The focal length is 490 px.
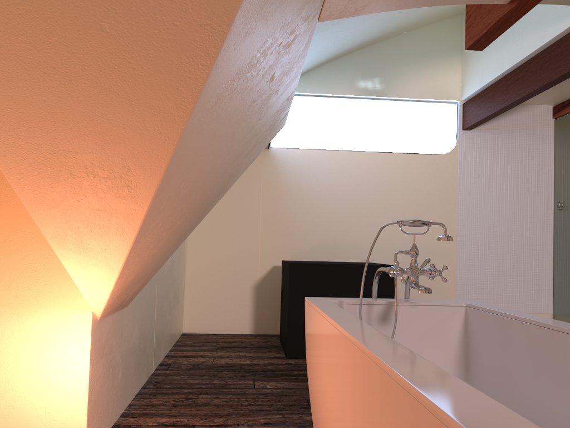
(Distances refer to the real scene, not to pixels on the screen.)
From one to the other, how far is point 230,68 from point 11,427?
1749 millimetres

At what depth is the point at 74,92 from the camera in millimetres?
1009

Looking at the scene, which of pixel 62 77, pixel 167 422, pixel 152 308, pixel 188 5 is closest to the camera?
pixel 188 5

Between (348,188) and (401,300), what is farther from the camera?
(348,188)

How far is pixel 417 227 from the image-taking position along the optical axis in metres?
5.20

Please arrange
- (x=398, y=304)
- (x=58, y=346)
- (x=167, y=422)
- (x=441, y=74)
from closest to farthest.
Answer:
(x=58, y=346)
(x=398, y=304)
(x=167, y=422)
(x=441, y=74)

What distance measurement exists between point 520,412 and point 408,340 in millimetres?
550

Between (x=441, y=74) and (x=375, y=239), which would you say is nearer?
(x=375, y=239)

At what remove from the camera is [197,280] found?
5005 mm

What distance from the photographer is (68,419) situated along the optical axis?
199cm

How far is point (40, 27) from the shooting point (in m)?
0.88

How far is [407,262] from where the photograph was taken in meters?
5.18

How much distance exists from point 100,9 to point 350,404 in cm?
107

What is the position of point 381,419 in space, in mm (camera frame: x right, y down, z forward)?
(196, 377, 1000)

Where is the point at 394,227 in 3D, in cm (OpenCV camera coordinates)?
(115, -6, 518)

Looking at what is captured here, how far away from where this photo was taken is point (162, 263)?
99.2 inches

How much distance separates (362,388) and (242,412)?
5.44 feet

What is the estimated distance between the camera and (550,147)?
5359 mm

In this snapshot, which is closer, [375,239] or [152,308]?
[375,239]

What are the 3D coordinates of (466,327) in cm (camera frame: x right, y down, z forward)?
(81, 42, 220)

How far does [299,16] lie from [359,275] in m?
2.94

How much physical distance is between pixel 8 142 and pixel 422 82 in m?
4.90

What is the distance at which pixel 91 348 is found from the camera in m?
2.00
